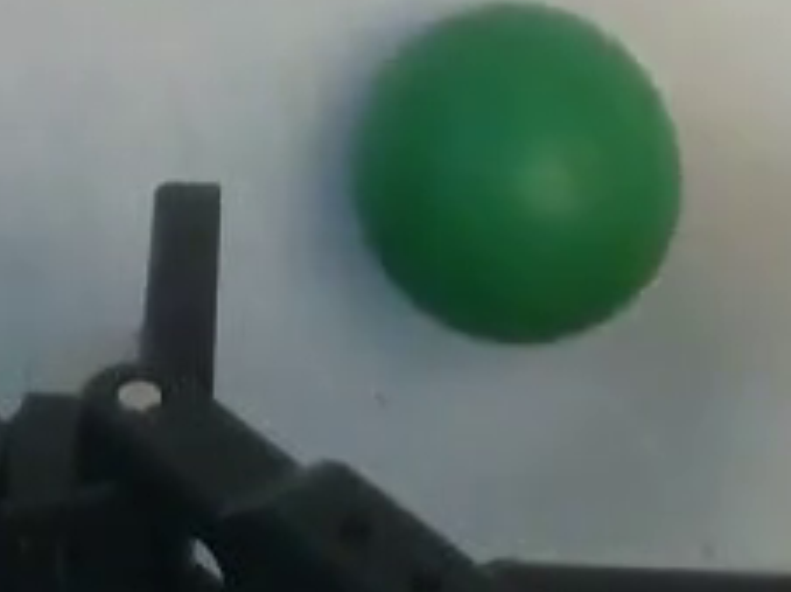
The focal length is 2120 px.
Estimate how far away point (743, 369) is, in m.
0.316
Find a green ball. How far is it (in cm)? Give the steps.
Pixel: (523, 166)
Endpoints: (438, 19), (591, 326)
Apparent span = sqrt((591 - 438)**2 + (326 - 19)**2) = 343 px
Physical span ~ 4.4 cm
Depth = focal length * physical span / apparent span = 2120 * 4.4 / 343 = 27.2 cm
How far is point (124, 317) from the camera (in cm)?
31.2
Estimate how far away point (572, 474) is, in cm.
32.5
